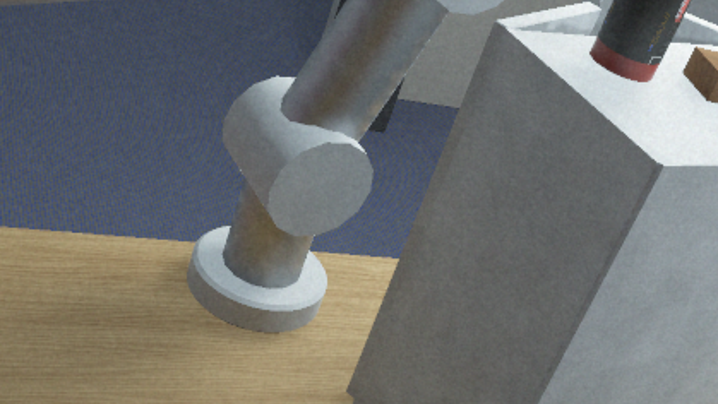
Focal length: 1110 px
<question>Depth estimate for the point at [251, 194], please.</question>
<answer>103.4 cm.</answer>
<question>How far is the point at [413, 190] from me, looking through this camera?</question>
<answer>272.5 cm.</answer>
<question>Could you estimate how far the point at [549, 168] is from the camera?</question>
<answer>79.2 cm.</answer>
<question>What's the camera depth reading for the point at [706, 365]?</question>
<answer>91.3 cm.</answer>
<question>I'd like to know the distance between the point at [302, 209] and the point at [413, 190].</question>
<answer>173.1 cm.</answer>
